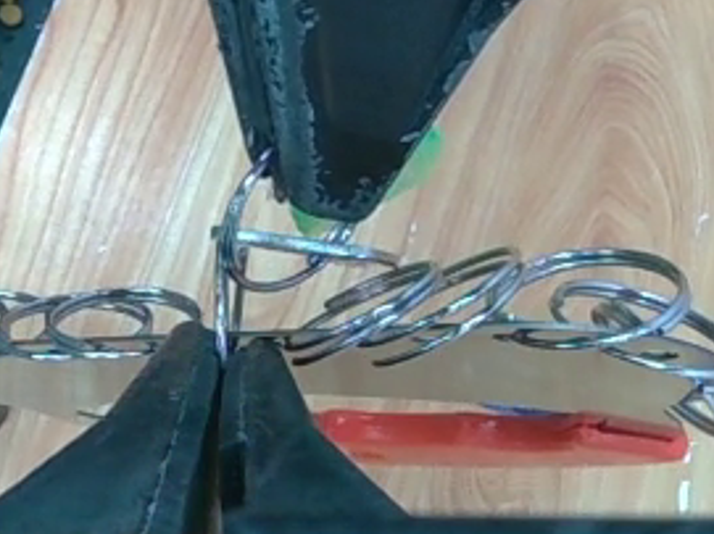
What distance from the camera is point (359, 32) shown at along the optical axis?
0.11 metres

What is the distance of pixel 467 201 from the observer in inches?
12.87

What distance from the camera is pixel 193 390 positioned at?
4.75 inches

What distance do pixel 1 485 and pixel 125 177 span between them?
89mm

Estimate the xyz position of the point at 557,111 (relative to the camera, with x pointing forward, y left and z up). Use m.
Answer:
(0.338, -0.058, 0.046)

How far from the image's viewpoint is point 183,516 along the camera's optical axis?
0.09 metres

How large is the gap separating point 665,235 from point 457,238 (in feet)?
0.20

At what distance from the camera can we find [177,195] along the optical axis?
312 mm

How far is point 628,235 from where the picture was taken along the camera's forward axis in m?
0.33

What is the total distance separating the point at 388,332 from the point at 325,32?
0.129 feet

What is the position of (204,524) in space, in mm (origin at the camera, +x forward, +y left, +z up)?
(98, 13, -22)

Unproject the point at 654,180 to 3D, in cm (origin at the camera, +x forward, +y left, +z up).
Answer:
(33.9, -8.7, 2.6)

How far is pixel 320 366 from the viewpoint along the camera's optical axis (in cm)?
14.0

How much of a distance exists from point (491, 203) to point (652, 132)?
0.06 meters

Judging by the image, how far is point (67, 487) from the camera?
92 millimetres

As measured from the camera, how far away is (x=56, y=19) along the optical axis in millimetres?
316
